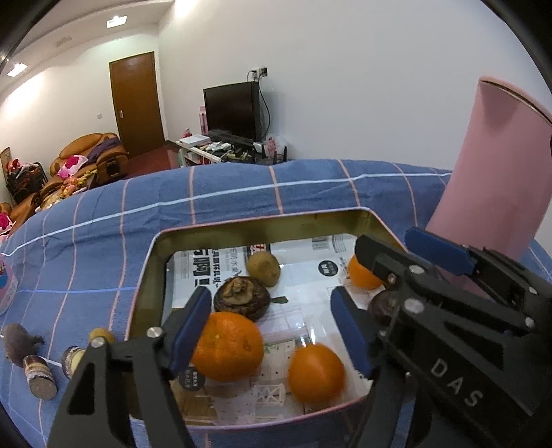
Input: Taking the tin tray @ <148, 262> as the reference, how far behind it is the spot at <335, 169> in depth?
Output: Roughly 9.4 centimeters.
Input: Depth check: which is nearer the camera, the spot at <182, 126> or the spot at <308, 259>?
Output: The spot at <308, 259>.
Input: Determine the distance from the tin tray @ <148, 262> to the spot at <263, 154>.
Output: Roughly 125.7 centimeters.
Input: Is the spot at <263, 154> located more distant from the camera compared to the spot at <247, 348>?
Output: Yes.
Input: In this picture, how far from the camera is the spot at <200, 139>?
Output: Roughly 176.6 centimeters.
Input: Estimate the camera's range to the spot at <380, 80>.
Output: Roughly 67.5 centimeters.
